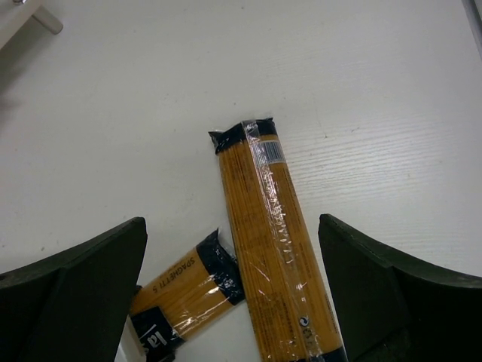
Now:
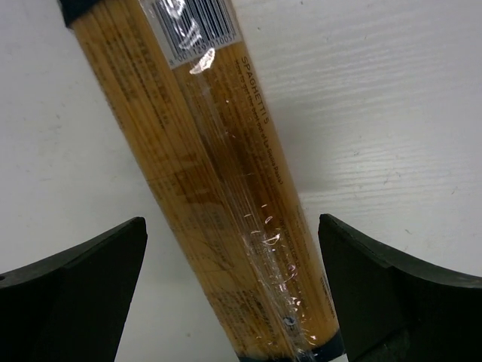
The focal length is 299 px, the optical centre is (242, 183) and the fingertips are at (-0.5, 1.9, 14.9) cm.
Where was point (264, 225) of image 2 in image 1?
[290, 245]
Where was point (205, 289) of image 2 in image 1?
[249, 297]
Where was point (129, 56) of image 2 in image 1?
[240, 163]
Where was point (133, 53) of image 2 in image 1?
[242, 161]
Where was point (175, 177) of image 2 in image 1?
[247, 217]
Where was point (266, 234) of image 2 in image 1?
[292, 251]
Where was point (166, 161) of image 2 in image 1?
[245, 208]
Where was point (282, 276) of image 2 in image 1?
[299, 279]
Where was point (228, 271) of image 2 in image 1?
[266, 277]
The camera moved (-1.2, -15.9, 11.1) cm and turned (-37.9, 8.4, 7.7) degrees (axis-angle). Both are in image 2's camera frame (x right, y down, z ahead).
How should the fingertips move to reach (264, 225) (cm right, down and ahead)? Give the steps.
Match in image 1: (290, 245)
Lens distortion: small
Corrected for the turn = (290, 245) rotated by (37.9, -8.4, -7.7) degrees = (241, 32)
Disparity in y = 32 - 225 = -193 px
Pixels from centre = 32 - 183 = -151 px
Depth = (focal length · move down - pixels from centre · move ahead) / disparity = (299 · (-15.9) - (-151) · 11.1) / (-193) = (-4754.1 - (-1676.1)) / (-193) = -3078 / (-193) = 15.9 cm
Right of the camera = (x - centre x) · depth / focal length = (264 - 242) · 15.9 / 299 = 1.2 cm
Down from the camera = (y - centre y) · depth / focal length = (225 - 183) · 15.9 / 299 = 2.2 cm
From the fingertips = (right, down, depth) - fingertips = (1.2, 2.2, 15.9) - (-0.5, 1.9, 14.9) = (1.7, 0.3, 1.0) cm
Between the fingers? maybe
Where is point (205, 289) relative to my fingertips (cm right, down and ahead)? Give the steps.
Match in image 1: (249, 297)
Lens distortion: small
Corrected for the turn = (249, 297) rotated by (37.9, -8.4, -7.7) degrees = (205, 93)
Disparity in y = 93 - 289 = -196 px
Pixels from centre = 93 - 183 = -90 px
Depth = (focal length · move down - pixels from centre · move ahead) / disparity = (299 · (-15.9) - (-90) · 11.1) / (-196) = (-4754.1 - (-999)) / (-196) = -3755.1 / (-196) = 19.2 cm
Right of the camera = (x - centre x) · depth / focal length = (205 - 242) · 19.2 / 299 = -2.4 cm
Down from the camera = (y - centre y) · depth / focal length = (289 - 183) · 19.2 / 299 = 6.8 cm
From the fingertips = (right, down, depth) - fingertips = (-2.4, 6.8, 19.2) - (-0.5, 1.9, 14.9) = (-1.9, 4.9, 4.3) cm
Between the fingers? no
